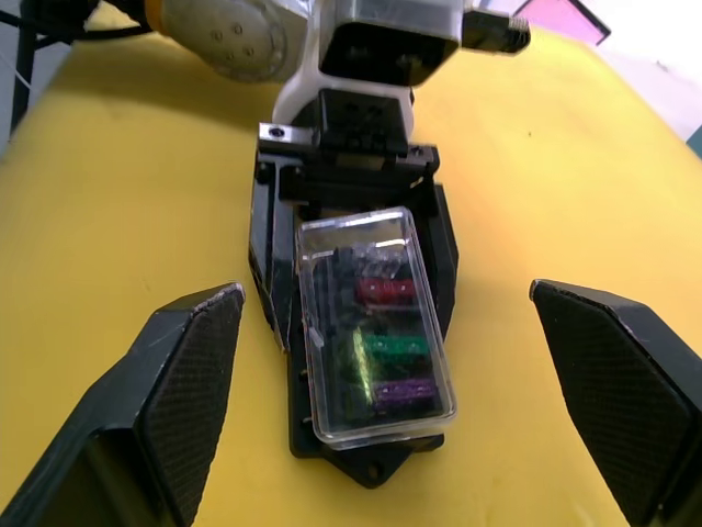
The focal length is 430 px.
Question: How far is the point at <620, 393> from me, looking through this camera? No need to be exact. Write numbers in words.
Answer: Seventy-one millimetres.

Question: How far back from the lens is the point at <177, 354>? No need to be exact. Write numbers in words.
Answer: Sixty-seven millimetres.

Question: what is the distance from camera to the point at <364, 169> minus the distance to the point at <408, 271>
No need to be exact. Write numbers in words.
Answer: Thirty-nine millimetres.

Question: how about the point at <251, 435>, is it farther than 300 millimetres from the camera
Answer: No.

